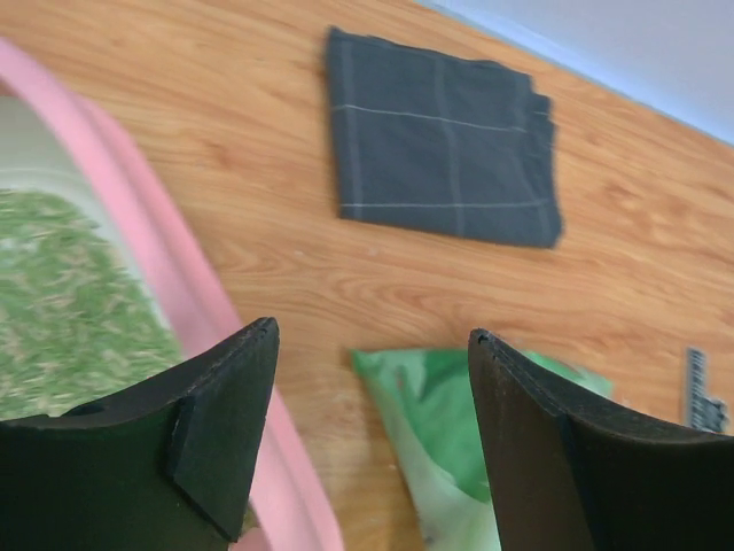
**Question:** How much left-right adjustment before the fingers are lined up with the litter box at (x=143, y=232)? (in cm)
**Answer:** left: 9.8 centimeters

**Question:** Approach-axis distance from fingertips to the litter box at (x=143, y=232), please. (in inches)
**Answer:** about 2.1 inches

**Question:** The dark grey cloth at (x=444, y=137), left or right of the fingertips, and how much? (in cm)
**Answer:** right: 6.0 centimeters

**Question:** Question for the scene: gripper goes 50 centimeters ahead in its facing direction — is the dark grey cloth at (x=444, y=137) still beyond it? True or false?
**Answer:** false

